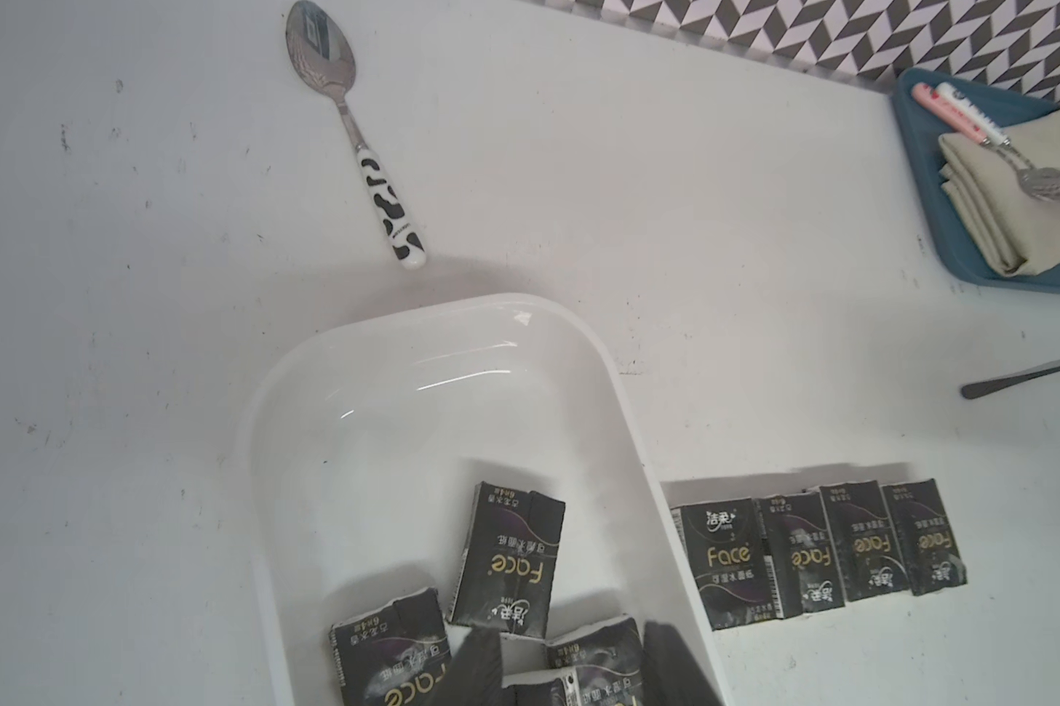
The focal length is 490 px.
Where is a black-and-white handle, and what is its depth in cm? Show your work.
Location: (393, 214)
Endpoints: (359, 147), (417, 267)
Size in the image = sqrt((417 - 359)**2 + (267 - 147)**2) = 133 px
Physical size ~ 8.6 cm
Depth = focal length * physical size / size in the image = 490 * 8.6 / 133 = 31.7 cm
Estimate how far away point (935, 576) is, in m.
0.308
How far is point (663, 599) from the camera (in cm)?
23.8
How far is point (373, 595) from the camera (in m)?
0.244
